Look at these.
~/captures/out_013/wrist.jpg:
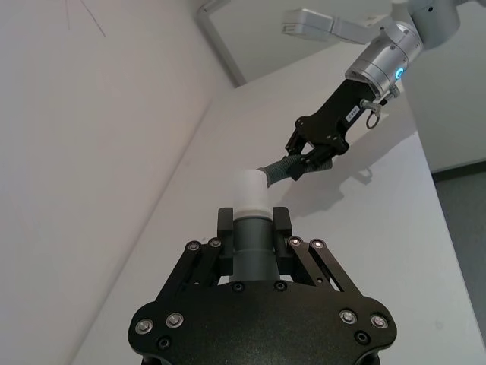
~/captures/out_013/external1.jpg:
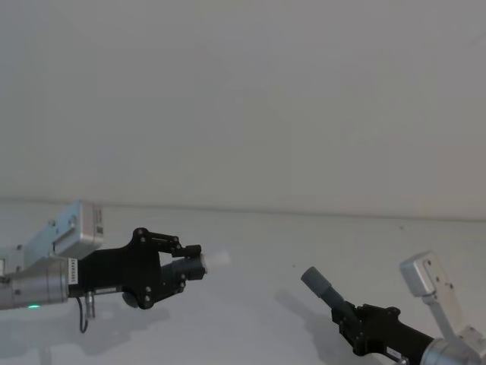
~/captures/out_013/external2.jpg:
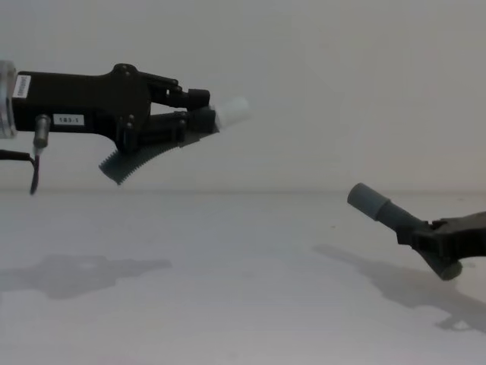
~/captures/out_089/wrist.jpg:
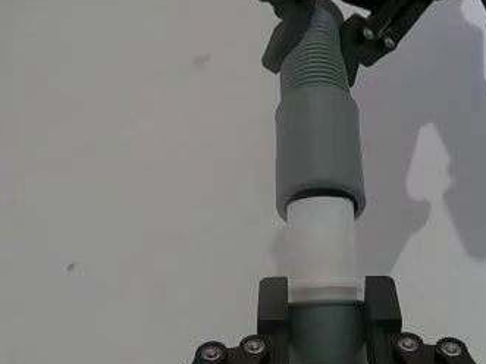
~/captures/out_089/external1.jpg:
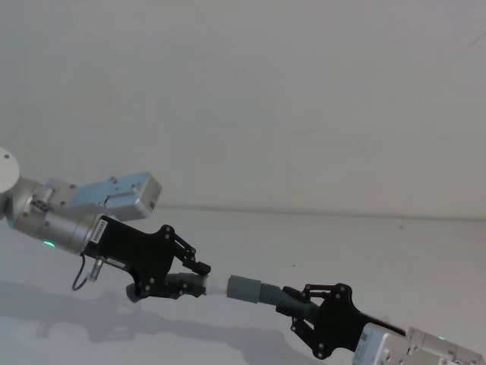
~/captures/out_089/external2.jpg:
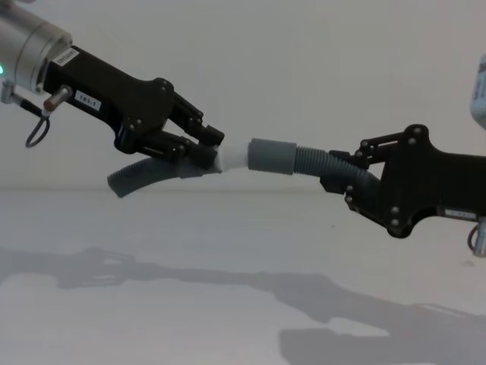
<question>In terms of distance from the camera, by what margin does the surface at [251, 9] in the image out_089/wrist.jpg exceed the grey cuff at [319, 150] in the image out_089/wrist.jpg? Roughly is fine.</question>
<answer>26 centimeters</answer>
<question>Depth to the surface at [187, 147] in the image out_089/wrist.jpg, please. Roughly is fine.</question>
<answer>39 centimeters</answer>
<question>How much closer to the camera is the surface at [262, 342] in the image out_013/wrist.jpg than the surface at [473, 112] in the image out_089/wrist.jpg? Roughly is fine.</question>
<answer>22 centimeters</answer>
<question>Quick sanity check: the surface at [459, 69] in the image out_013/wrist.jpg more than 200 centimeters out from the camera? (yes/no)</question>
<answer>no</answer>
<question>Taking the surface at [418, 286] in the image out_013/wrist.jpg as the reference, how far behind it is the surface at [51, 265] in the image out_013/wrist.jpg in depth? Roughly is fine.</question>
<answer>15 centimeters</answer>
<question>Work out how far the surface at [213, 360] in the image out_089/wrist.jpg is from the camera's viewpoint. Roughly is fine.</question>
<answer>15 centimeters</answer>
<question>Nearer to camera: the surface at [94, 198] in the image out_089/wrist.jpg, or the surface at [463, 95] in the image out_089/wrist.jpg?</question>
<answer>the surface at [463, 95] in the image out_089/wrist.jpg</answer>
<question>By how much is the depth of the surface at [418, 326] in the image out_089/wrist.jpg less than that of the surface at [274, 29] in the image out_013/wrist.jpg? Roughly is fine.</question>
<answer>60 centimeters</answer>
